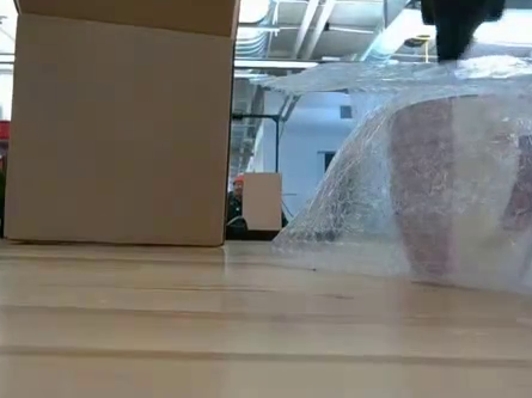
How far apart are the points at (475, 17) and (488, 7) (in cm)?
2.5
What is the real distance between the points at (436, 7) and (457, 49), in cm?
2.8
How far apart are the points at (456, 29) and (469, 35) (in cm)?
1.6
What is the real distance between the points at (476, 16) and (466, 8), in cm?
0.8
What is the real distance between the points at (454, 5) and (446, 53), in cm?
2.6
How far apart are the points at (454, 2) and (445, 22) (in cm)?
1.1
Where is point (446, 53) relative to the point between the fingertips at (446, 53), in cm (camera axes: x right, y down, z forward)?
-0.1, 0.0, -0.1
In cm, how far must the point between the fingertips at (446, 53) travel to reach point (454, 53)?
0.5
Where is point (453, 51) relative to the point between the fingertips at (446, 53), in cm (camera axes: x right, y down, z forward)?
0.2, 0.1, -0.5
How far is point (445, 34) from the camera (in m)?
0.228
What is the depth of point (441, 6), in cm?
22.8
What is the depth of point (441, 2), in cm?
22.8
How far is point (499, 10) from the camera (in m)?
0.293
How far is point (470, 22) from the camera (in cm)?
22.1
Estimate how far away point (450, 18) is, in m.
0.226
